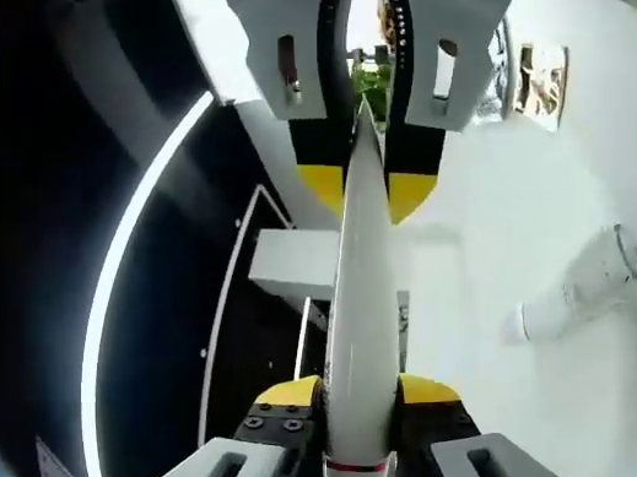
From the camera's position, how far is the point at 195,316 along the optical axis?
244.3cm

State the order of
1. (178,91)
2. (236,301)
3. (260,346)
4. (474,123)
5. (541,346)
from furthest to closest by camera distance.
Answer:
1. (260,346)
2. (236,301)
3. (178,91)
4. (474,123)
5. (541,346)

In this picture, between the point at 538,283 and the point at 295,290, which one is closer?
the point at 538,283

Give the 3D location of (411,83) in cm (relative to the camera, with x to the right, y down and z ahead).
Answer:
(3.0, -5.4, 7.3)

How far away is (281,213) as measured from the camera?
3.84 metres

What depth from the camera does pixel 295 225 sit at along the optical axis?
163.92 inches

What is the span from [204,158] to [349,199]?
278.0cm

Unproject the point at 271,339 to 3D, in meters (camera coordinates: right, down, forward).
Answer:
(-0.734, 1.503, 3.687)

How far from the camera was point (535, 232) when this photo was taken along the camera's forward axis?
5.60 inches

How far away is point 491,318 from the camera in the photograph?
0.697 ft

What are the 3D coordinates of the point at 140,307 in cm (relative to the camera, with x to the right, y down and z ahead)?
(-158.0, 55.0, 182.4)

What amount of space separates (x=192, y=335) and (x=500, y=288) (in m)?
2.82

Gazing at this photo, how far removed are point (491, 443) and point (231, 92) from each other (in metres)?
2.89

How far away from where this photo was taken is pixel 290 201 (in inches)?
143.64

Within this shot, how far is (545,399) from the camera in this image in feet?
0.30

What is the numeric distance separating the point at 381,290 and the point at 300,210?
374.4 centimetres

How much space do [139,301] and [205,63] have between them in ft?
7.46

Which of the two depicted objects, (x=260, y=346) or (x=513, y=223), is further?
(x=260, y=346)

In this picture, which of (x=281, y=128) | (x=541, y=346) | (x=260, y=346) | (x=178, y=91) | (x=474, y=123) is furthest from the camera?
(x=260, y=346)

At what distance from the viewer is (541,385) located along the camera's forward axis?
10.1 centimetres

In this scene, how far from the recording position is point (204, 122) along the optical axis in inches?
92.69

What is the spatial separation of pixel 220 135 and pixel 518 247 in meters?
3.00
